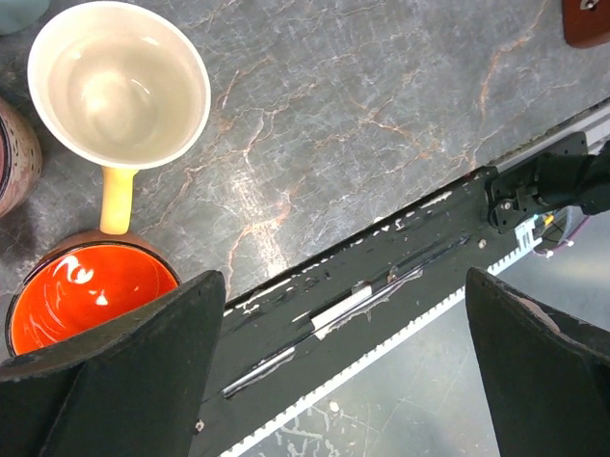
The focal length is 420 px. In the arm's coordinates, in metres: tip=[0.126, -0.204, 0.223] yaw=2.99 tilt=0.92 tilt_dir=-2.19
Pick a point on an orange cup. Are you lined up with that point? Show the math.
Orange cup: at (102, 274)
Where the gripper would land if it went straight down: (208, 228)
Offset right in the picture ≈ -0.076 m
Offset up in the picture ≈ -0.028 m
Picture right, in the arm's axes = (cos(yaw), sin(yaw)) = (cos(2.99), sin(2.99)) = (-0.989, 0.151)
Picture up, in the arm's axes = (-sin(yaw), cos(yaw)) = (-0.151, -0.989)
Move = offset right × picture right + offset up × picture up = -0.076 × (-0.989, 0.151) + (-0.028) × (-0.151, -0.989) = (0.079, 0.016) m
Goal = tip + move = (0.126, -0.204) + (0.079, 0.016) = (0.205, -0.188) m
Distance to move = √(0.079² + 0.016²) = 0.081 m
Lined up (within 0.02 m)? 0.081 ≥ 0.02, so no
